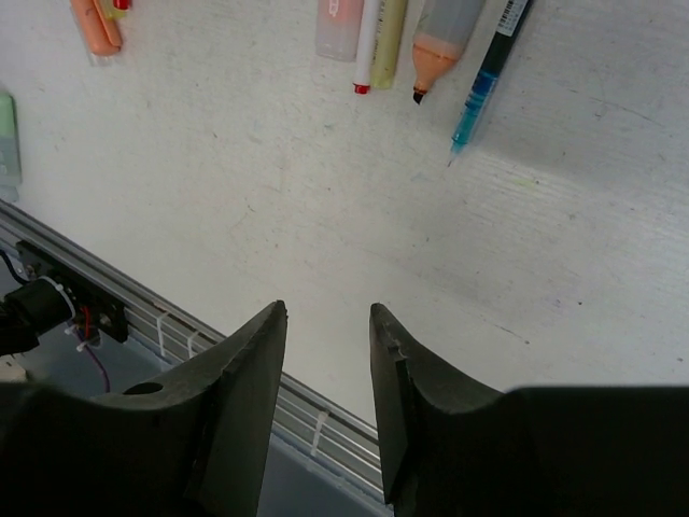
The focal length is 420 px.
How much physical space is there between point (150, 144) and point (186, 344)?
22.8cm

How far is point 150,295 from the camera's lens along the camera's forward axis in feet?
1.52

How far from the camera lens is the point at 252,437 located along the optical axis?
9.9cm

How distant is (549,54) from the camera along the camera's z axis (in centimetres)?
18.1

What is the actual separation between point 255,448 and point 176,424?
0.06 metres

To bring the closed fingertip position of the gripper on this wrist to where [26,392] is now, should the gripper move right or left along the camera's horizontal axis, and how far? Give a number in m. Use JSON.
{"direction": "left", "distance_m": 0.020}

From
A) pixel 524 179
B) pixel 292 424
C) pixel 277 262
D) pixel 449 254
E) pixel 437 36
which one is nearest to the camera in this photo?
pixel 437 36

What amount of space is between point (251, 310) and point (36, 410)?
1.139 feet

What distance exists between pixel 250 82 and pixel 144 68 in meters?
0.10

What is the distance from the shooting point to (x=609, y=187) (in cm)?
19.3

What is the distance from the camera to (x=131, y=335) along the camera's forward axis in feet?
1.75

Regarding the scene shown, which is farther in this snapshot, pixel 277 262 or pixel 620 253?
pixel 277 262

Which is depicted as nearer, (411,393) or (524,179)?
(411,393)

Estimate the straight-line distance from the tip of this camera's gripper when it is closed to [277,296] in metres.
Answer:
0.21

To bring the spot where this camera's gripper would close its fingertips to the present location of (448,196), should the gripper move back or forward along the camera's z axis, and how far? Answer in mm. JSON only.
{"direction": "forward", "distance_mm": 85}

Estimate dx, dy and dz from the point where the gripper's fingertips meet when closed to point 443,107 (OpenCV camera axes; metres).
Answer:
(0.056, -0.097, 0.064)

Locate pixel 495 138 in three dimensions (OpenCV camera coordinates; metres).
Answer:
(0.075, -0.063, 0.208)

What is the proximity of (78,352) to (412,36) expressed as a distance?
0.69 m

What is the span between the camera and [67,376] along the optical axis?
29.36 inches

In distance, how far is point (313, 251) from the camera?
30.5cm

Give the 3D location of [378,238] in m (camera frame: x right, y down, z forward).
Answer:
(0.022, -0.017, 0.271)

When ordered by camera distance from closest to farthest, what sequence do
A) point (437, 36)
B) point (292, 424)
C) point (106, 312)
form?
point (437, 36)
point (292, 424)
point (106, 312)

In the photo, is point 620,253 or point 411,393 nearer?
point 411,393

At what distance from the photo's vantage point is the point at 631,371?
0.23 metres

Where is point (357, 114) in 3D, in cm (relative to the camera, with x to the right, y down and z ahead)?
(0.7, -8.5, 23.9)

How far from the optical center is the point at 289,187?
0.29 metres

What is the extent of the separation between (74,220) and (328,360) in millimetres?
332
